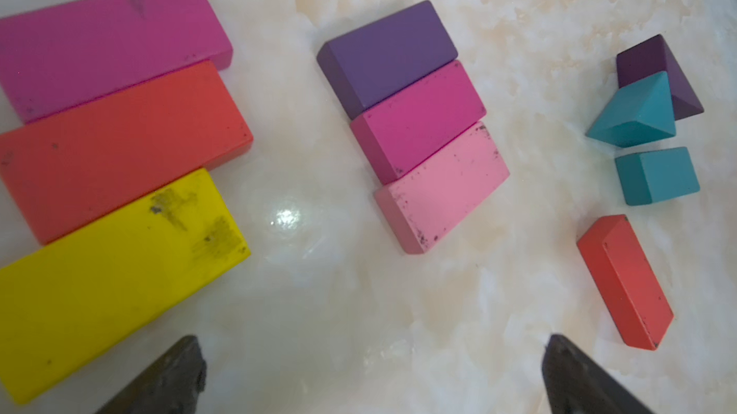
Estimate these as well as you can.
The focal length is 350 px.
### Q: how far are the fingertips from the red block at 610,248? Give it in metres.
0.149 m in a straight line.

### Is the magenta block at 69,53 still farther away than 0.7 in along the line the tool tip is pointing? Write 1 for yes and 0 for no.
1

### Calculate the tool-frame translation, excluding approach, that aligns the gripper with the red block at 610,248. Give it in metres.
It's 0.122 m right and 0.032 m down.

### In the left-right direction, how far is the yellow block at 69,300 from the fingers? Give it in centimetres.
7.7 cm left.

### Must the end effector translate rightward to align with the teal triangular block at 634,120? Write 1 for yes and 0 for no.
1

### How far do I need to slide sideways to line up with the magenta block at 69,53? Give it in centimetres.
Maybe 8.8 cm left.

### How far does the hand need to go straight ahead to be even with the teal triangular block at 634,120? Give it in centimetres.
Around 11.8 cm to go.

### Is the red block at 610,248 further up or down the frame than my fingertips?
In the frame, the red block at 610,248 appears further up.

